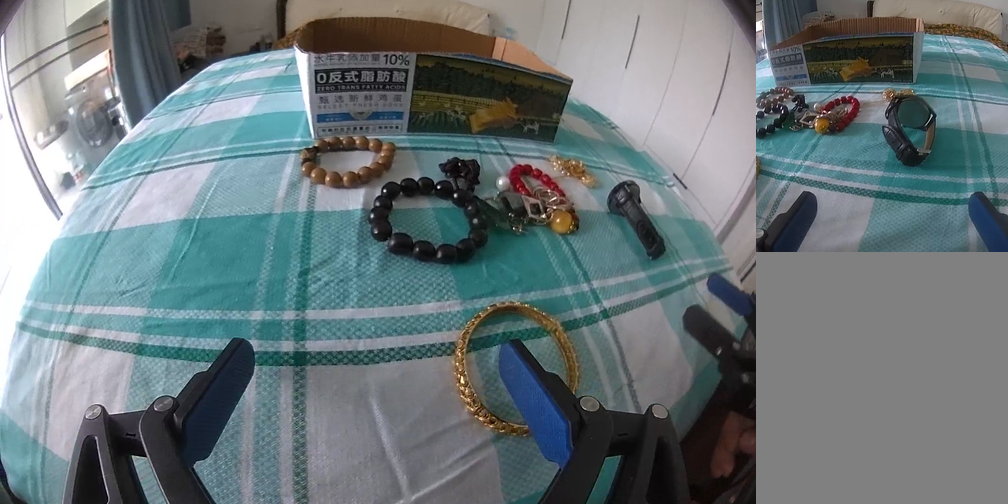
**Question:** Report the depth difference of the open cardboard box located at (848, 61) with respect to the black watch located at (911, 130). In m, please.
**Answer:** about 0.088 m

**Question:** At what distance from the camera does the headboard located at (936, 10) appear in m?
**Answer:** about 1.964 m

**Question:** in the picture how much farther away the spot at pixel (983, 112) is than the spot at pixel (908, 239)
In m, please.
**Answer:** about 0.120 m

